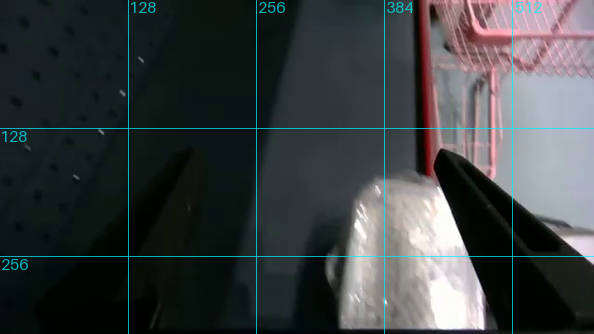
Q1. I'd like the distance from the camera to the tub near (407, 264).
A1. Approximately 5.6 in

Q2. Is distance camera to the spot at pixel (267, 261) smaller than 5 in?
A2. No

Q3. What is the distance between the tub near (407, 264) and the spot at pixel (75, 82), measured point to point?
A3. Approximately 11.9 in

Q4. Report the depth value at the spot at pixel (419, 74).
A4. Approximately 11.7 in

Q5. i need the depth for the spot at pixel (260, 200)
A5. Approximately 10.2 in

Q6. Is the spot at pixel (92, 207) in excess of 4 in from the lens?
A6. Yes

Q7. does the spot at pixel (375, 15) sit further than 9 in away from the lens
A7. Yes

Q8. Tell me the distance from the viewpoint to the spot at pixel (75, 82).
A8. Approximately 10.5 in

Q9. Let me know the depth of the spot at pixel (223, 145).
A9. Approximately 11.4 in

